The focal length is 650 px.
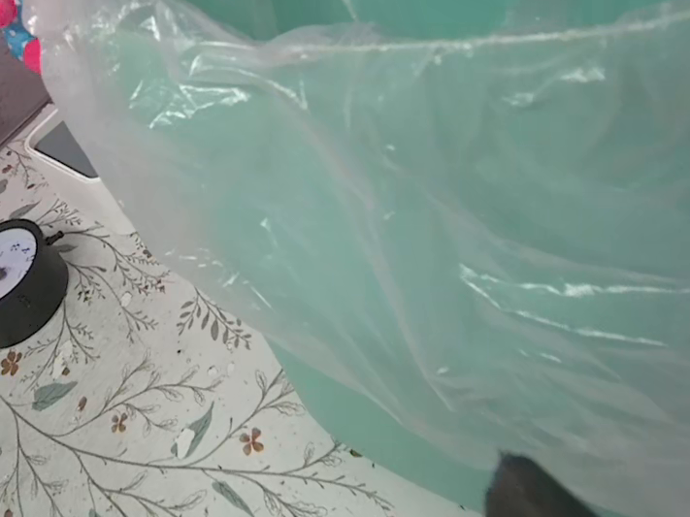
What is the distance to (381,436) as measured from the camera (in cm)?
34.0

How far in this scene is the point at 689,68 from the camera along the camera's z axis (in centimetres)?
12.6

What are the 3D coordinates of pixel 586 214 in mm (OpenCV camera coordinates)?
(46, -10, 149)

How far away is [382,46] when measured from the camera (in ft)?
0.44

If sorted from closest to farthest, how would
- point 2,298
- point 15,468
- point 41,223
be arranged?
point 15,468, point 2,298, point 41,223

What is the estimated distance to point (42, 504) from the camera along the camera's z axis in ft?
1.25

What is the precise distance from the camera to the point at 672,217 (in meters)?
0.15

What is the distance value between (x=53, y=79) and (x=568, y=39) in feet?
0.42

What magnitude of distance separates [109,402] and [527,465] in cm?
36.0

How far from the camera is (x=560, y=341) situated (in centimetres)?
17.3

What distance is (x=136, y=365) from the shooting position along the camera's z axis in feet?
1.40

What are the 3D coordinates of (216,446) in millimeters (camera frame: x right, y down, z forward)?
(-75, 98, 386)

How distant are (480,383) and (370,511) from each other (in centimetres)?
18.2

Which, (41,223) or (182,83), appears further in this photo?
(41,223)

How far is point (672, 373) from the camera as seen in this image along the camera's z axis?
0.17 meters

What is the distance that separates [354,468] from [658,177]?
25.8cm

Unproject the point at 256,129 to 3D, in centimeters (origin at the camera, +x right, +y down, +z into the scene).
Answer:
(-2.0, -2.7, 14.6)

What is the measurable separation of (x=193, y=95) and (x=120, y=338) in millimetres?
332

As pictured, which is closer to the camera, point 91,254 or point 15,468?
point 15,468

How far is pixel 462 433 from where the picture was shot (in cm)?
21.4

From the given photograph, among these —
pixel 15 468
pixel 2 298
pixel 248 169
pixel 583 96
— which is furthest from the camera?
pixel 2 298
